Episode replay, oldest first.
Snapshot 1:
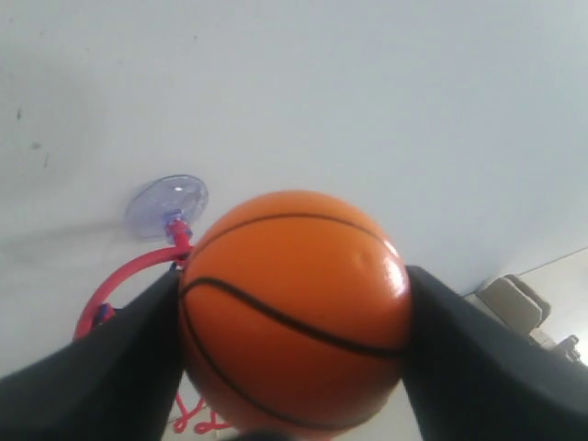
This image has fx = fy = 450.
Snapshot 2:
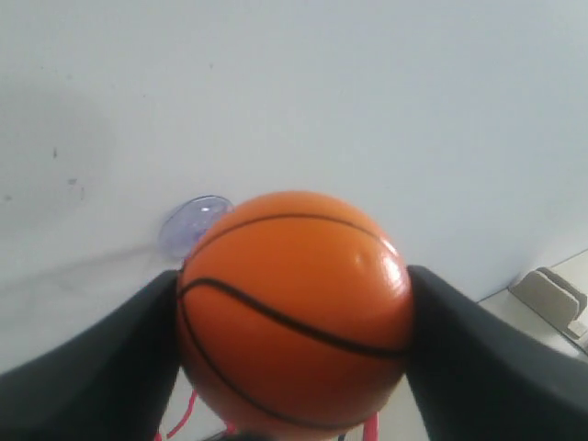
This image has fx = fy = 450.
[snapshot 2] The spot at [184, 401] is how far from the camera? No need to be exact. 12 inches
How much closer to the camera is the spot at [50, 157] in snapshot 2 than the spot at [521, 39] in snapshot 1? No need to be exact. 5 inches
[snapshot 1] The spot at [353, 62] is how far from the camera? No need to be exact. 8 inches
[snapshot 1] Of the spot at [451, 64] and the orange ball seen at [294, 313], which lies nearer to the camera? The orange ball seen at [294, 313]
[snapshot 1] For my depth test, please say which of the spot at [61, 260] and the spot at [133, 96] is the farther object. The spot at [61, 260]
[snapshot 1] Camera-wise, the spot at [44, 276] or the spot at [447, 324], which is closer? The spot at [447, 324]
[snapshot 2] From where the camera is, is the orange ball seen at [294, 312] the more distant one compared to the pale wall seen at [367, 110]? No
